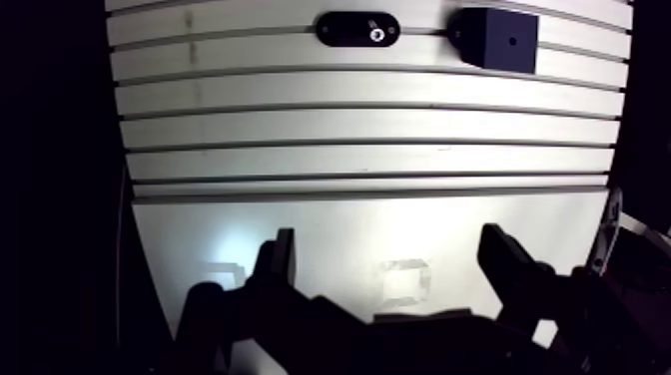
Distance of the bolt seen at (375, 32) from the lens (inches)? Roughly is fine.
about 16 inches
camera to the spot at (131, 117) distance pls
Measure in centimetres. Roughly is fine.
about 49 centimetres
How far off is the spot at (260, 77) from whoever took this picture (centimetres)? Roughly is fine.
about 47 centimetres
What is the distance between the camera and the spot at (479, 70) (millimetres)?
about 472 millimetres
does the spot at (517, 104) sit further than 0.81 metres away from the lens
no
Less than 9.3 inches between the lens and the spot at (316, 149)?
no
